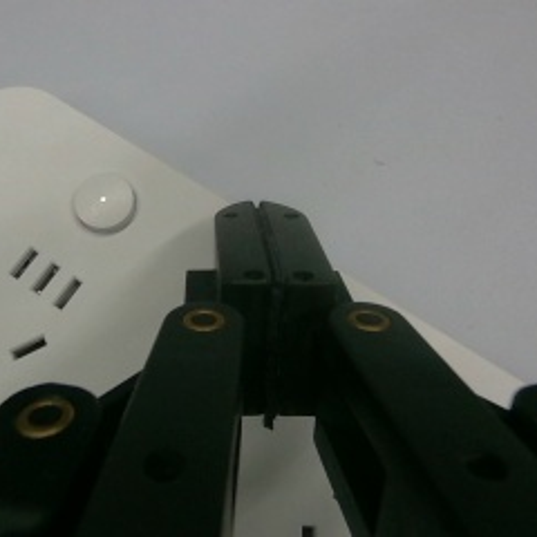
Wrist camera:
- Is the round button wider than 3 centimeters across?
- nope
- In this wrist photo, which way must the white power strip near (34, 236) be shifted sideways to sit at the horizontal centre?
- right
